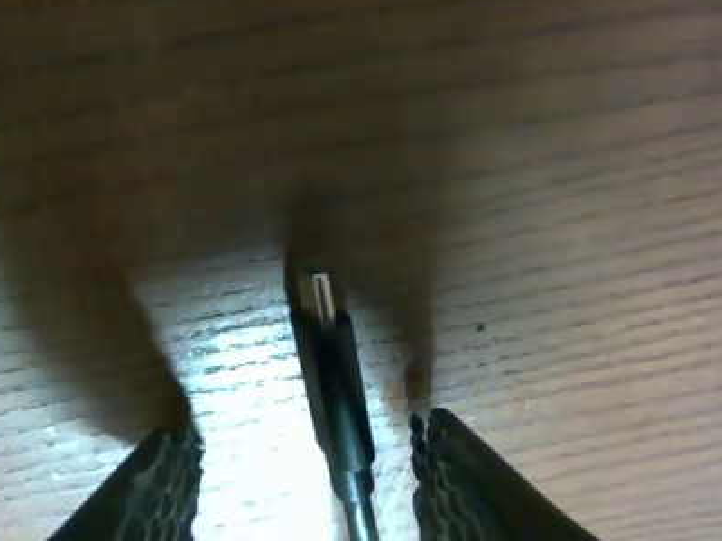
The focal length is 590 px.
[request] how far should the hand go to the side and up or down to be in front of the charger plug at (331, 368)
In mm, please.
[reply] Just 7 millimeters right and 21 millimeters up.
